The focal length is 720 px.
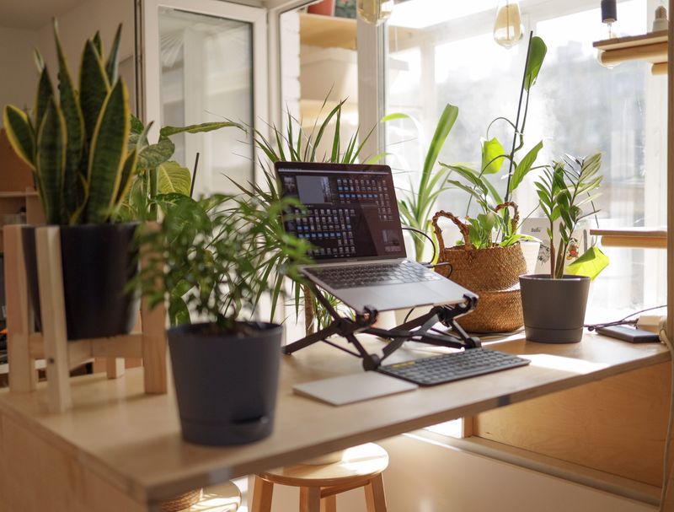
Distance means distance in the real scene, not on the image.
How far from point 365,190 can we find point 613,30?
0.93 metres

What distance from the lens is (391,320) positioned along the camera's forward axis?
294 cm

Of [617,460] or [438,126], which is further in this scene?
[438,126]

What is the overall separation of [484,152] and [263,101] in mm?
1757

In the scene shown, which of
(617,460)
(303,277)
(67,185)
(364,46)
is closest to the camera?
(67,185)

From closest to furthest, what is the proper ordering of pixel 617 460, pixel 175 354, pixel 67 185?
1. pixel 175 354
2. pixel 67 185
3. pixel 617 460

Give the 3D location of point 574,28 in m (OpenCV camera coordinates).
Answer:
(0.78, -0.75, 2.39)

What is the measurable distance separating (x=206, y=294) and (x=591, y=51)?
1.84 m

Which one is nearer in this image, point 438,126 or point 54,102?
point 54,102

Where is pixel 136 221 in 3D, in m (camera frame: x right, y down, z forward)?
(-0.35, -0.06, 1.25)

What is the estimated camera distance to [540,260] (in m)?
2.12

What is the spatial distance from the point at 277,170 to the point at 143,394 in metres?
0.61

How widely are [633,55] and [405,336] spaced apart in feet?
2.99

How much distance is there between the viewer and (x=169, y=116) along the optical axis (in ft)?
11.2

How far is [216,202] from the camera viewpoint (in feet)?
3.55

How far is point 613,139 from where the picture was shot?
2.30m

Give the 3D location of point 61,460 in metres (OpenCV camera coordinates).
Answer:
(-0.45, 0.33, 1.17)

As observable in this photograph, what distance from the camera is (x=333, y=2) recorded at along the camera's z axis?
3.64 m

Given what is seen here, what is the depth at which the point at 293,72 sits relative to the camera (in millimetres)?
3670

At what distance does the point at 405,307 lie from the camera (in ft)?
4.85

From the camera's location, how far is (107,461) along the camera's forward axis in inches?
35.7

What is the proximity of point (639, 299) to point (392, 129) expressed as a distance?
129cm
